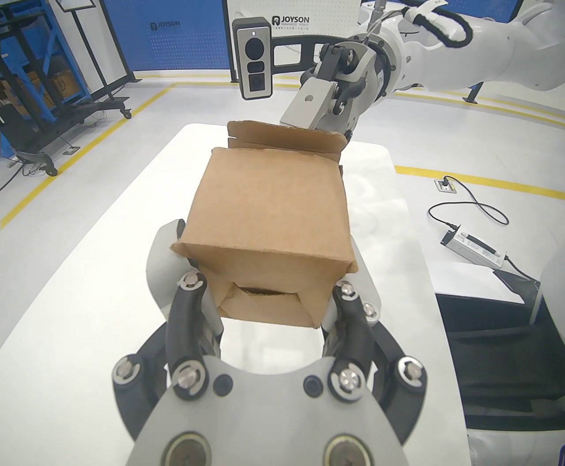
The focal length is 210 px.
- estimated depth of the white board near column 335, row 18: 203 centimeters.
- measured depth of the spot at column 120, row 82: 268 centimeters.
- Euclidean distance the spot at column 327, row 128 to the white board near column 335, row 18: 293 centimeters.
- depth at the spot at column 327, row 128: 17 centimeters.
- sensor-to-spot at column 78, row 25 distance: 189 centimeters.
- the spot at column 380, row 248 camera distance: 36 centimeters.
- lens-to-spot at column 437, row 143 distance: 176 centimeters.
